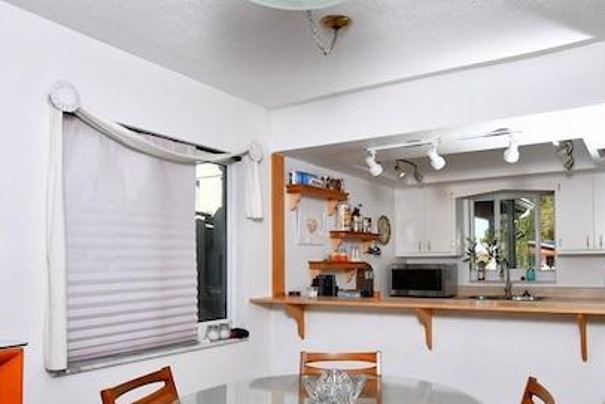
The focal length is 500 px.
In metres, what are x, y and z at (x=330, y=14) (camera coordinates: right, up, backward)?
(0.14, 0.86, -2.39)

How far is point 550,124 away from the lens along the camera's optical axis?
114 inches

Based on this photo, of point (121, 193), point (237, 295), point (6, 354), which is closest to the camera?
point (6, 354)

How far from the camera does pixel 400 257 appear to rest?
5.52m

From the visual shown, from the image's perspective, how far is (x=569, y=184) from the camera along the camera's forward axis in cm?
462

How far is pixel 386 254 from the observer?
5.34 m

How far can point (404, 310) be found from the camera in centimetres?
317

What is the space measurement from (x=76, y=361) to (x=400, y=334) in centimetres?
186

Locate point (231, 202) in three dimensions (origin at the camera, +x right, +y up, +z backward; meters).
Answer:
(-0.49, -0.01, -3.63)

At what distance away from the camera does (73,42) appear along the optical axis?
271cm

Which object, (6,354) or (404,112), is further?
(404,112)

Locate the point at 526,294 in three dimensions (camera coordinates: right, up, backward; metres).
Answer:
(2.15, -0.88, -4.52)

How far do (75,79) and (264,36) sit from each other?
0.96 metres

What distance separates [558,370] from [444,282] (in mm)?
2329

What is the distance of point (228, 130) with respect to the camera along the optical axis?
11.6 feet

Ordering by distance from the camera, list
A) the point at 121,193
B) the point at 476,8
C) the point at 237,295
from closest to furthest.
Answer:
the point at 476,8 → the point at 121,193 → the point at 237,295

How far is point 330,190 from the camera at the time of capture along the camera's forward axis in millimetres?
4122

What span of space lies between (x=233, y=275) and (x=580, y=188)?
3.36 metres

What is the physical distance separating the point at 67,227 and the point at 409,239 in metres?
3.70

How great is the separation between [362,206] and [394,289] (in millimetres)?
960

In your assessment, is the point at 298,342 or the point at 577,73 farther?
the point at 298,342

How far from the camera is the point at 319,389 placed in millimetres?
1807

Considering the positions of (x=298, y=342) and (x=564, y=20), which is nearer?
(x=564, y=20)
